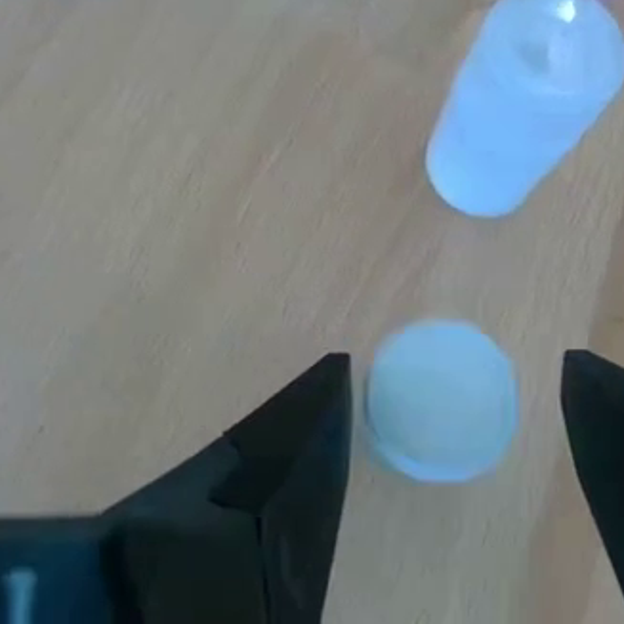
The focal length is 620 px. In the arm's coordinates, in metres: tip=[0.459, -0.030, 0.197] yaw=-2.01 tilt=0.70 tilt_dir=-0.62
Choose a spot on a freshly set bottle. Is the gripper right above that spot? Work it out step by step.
Freshly set bottle: pixel (443, 397)
Spot straight below the gripper: (463, 384)
Gap right in the image: about -0.004 m
Gap up in the image: about -0.003 m
Image right, in the arm's axes = (cos(yaw), sin(yaw)) = (cos(-2.01), sin(-2.01)) = (-0.425, -0.905)
Image up, in the arm's axes = (-sin(yaw), cos(yaw)) = (0.905, -0.425)
Move = gap right * image right + gap up * image up = -0.004 * (-0.425, -0.905) + (-0.003) * (0.905, -0.425) = (-0.001, 0.005) m
Goal = tip + move = (0.459, -0.030) + (-0.001, 0.005) = (0.458, -0.025) m
Distance to move = sqrt((-0.001)^2 + 0.005^2) = 0.005 m
Lined up (within 0.02 m)? 0.005 < 0.02, so yes
